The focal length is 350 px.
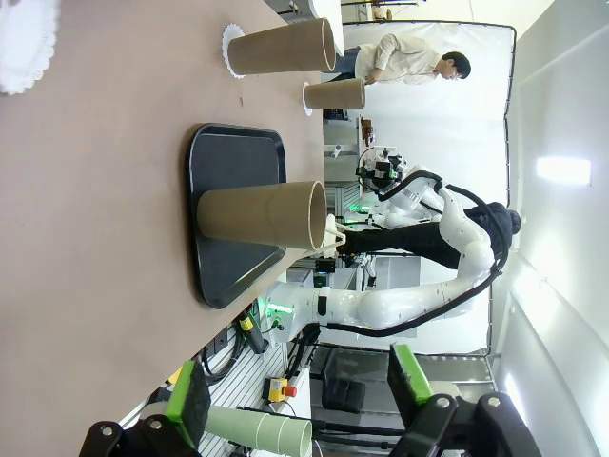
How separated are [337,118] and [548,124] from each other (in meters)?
2.06

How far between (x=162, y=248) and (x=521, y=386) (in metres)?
3.68

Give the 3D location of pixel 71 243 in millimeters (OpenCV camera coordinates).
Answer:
(-194, 6, 252)

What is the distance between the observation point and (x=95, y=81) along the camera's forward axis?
0.842 ft

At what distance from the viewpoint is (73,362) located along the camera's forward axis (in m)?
0.25

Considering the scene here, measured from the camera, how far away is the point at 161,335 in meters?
0.38

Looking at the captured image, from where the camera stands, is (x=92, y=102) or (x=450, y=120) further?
(x=450, y=120)

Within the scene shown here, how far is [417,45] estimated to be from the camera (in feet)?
6.95

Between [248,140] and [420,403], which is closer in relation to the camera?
[420,403]

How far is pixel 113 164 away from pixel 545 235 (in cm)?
344.4

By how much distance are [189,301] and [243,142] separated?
0.935ft

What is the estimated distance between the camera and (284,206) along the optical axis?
1.276ft

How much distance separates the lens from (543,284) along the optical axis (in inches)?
103.88

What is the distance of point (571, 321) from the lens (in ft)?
6.95

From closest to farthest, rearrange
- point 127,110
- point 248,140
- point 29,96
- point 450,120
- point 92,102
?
point 29,96, point 92,102, point 127,110, point 248,140, point 450,120

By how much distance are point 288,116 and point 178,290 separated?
0.56 m

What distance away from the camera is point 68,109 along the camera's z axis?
9.16 inches

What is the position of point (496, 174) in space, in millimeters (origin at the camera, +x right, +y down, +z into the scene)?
(1936, -601, 2977)

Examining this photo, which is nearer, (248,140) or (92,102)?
(92,102)

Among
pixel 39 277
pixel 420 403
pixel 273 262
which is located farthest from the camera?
pixel 273 262

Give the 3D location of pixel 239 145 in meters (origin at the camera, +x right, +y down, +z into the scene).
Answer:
(-0.100, -0.153, 0.563)

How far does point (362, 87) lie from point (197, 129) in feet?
1.93

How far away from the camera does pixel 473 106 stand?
2822 millimetres
